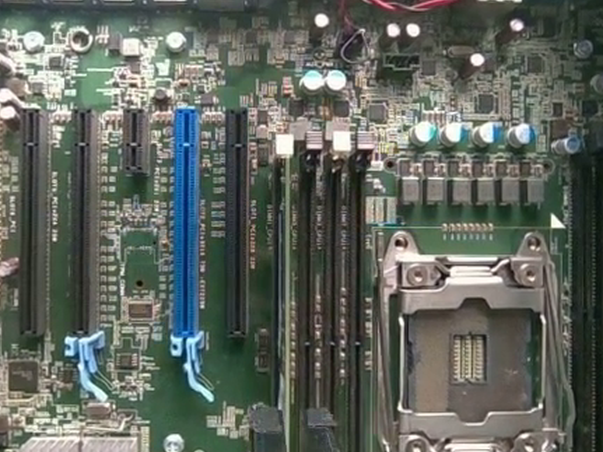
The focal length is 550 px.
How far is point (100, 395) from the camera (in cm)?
21.1
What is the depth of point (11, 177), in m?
0.23
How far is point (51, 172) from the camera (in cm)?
22.8
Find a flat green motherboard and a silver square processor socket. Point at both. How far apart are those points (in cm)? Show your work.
Flat green motherboard: at (142, 280), depth ≈ 22.8 cm
Silver square processor socket: at (469, 351), depth ≈ 22.9 cm
Offset across the image ≈ 13.9 cm
Depth offset = 22.9 - 22.8 = 0.1 cm
Total distance = sqrt(offset across the image^2 + depth offset^2) = sqrt(13.9^2 + 0.1^2) = 13.9 cm
